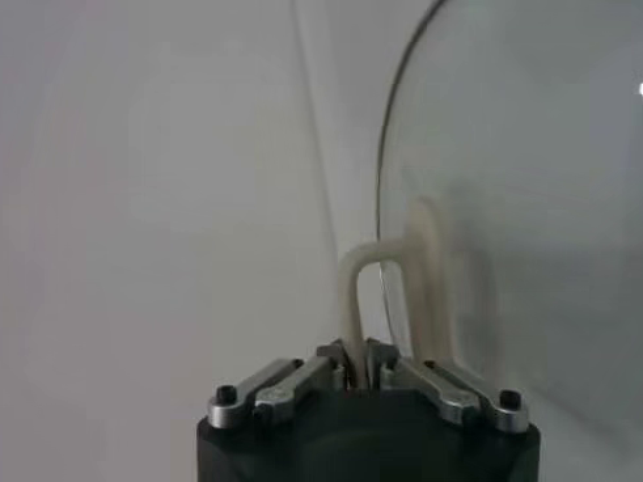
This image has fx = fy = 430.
- How far does the surface at <301, 194> lie from the point of view of this shot? Use centimeters. A rough figure will do. Return JSON.
- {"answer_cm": 53}
- What's the depth to the surface at <379, 34>? Use centimeters. A rough figure will do. Return JSON.
- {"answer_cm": 29}
- Is the surface at <56, 83> in excess of 100 cm from the lens? Return JSON.
- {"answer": false}
